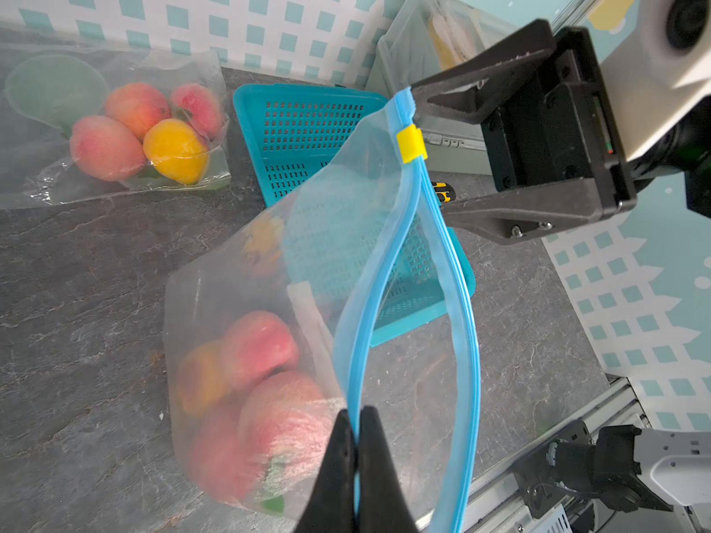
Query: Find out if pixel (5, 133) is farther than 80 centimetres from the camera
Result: no
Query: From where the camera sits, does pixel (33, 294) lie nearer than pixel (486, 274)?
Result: yes
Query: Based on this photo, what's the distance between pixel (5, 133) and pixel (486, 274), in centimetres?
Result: A string stretched from pixel (5, 133) to pixel (486, 274) would measure 74.6 centimetres.
